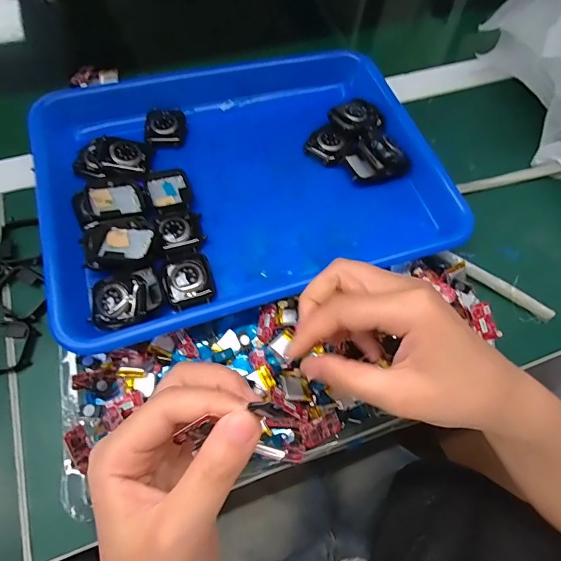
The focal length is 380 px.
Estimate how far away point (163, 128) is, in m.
0.35
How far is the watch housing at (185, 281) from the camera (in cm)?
29.2
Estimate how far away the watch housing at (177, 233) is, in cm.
30.7
